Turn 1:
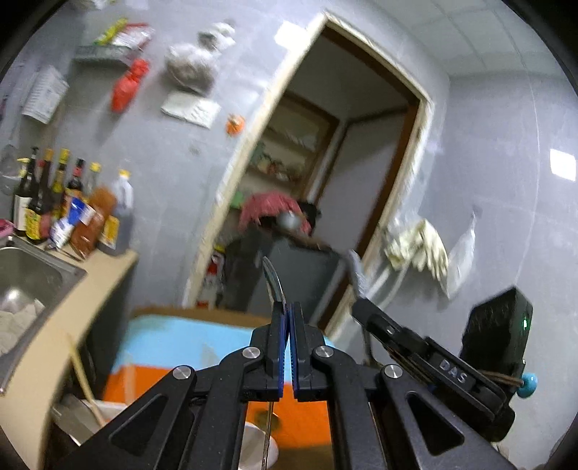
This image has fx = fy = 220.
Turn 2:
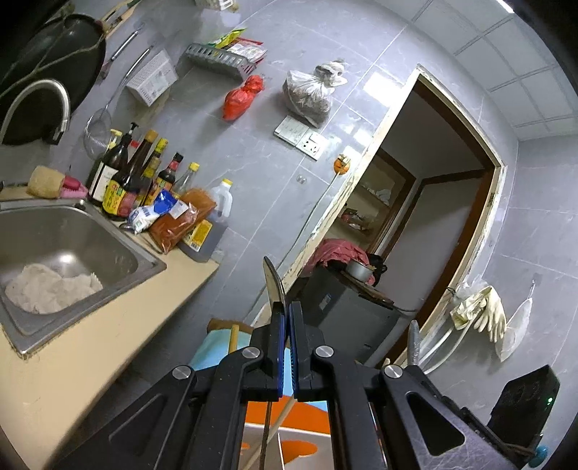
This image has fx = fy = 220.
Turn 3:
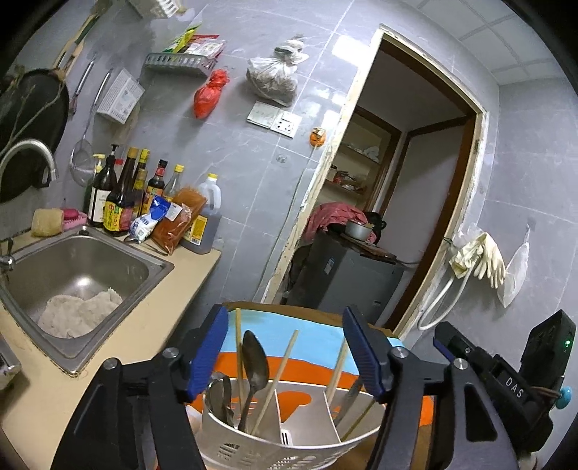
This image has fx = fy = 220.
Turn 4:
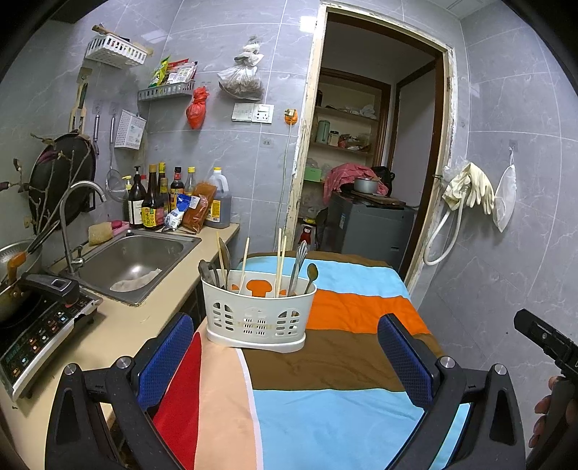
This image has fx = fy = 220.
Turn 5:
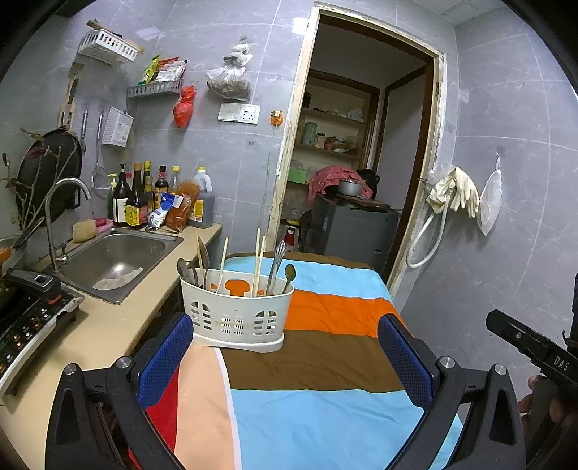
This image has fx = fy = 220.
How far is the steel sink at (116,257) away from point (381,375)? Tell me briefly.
Roughly 37.3 in in a straight line.
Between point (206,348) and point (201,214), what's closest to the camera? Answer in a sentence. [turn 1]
I'd say point (206,348).
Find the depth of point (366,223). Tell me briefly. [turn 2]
Close to 83.2 in.
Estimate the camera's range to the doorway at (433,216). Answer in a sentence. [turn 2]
It's roughly 58.2 in from the lens.
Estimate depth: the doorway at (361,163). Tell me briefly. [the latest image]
80.3 in, roughly.
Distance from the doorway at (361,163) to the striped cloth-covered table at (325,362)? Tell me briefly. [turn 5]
Roughly 83.4 in in a straight line.
